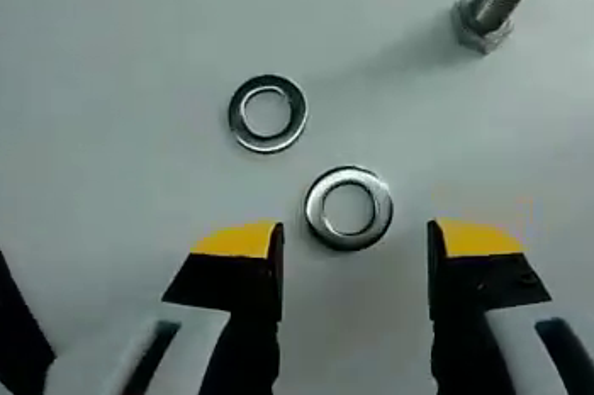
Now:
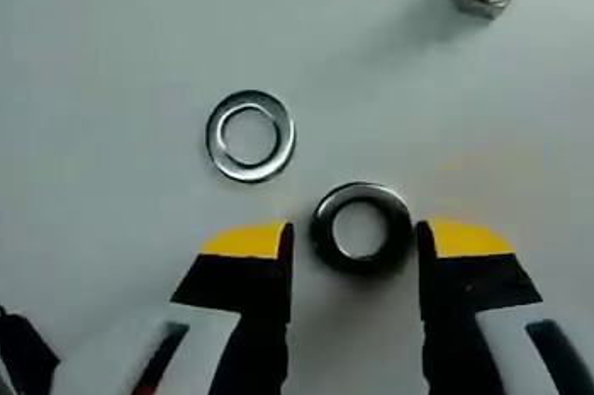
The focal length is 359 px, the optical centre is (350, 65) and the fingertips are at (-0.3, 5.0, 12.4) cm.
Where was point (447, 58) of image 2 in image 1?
[445, 82]
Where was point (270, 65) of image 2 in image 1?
[292, 57]
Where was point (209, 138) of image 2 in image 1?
[232, 110]
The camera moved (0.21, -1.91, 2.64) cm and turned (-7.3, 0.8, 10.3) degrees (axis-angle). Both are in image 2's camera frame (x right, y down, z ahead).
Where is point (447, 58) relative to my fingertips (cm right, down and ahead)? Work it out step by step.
In image 1: (445, 82)
Lens distortion: small
With the camera's turn undone = (445, 82) rotated by (7.3, -0.8, -10.3) degrees = (438, 20)
Disparity in y = 20 - 58 = -38 px
Pixels from centre = 20 - 65 = -45 px
Depth = (focal length * move down - pixels from centre * move ahead) / disparity = (359 * (-1.91) - (-45) * 2.64) / (-38) = (-685.69 - (-118.8)) / (-38) = -566.89 / (-38) = 14.9 cm
Right of the camera = (x - centre x) * depth / focal length = (447 - 350) * 14.9 / 359 = 4.0 cm
Down from the camera = (y - centre y) * depth / focal length = (58 - 65) * 14.9 / 359 = -0.3 cm
Offset = (right, down, depth) - fingertips = (4.0, -0.3, 14.9) - (-0.3, 5.0, 12.4) = (4.3, -5.3, 2.5) cm
Would closing now pinch that exact spot? no
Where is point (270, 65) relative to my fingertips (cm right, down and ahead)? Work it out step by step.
In image 1: (292, 57)
Lens distortion: small
With the camera's turn undone = (292, 57) rotated by (7.3, -0.8, -10.3) degrees = (282, 22)
Disparity in y = 22 - 65 = -43 px
Pixels from centre = 22 - 65 = -43 px
Depth = (focal length * move down - pixels from centre * move ahead) / disparity = (359 * (-1.91) - (-43) * 2.64) / (-43) = (-685.69 - (-113.52)) / (-43) = -572.17 / (-43) = 13.3 cm
Right of the camera = (x - centre x) * depth / focal length = (270 - 350) * 13.3 / 359 = -3.0 cm
Down from the camera = (y - centre y) * depth / focal length = (65 - 65) * 13.3 / 359 = 0.0 cm
Offset = (right, down, depth) - fingertips = (-3.0, 0.0, 13.3) - (-0.3, 5.0, 12.4) = (-2.7, -5.0, 0.9) cm
Would closing now pinch that exact spot? no
